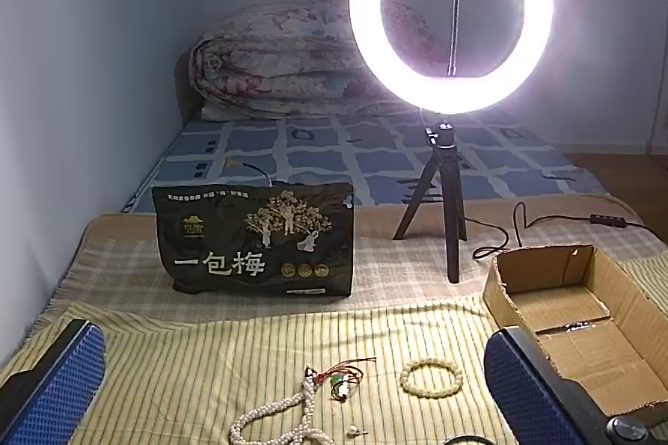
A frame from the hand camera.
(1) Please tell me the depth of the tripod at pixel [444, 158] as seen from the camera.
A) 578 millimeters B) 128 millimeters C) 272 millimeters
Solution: A)
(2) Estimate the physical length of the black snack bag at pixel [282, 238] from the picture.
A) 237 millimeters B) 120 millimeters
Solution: A)
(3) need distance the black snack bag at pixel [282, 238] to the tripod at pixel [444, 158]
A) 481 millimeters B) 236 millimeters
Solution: B)
